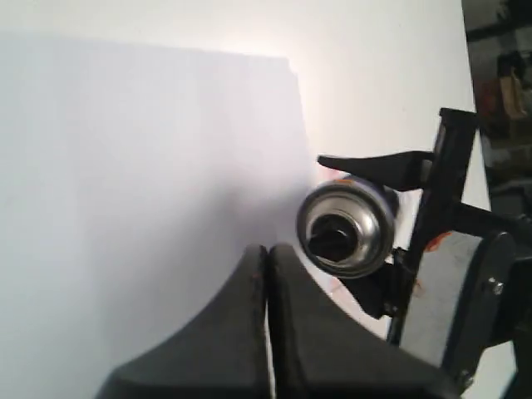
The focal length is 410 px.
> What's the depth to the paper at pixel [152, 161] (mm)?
I'd say 260 millimeters.
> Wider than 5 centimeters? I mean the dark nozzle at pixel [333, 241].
no
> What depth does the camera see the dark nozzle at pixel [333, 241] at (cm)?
24 centimeters.
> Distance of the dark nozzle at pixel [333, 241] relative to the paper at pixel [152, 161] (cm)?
I get 12 centimeters.
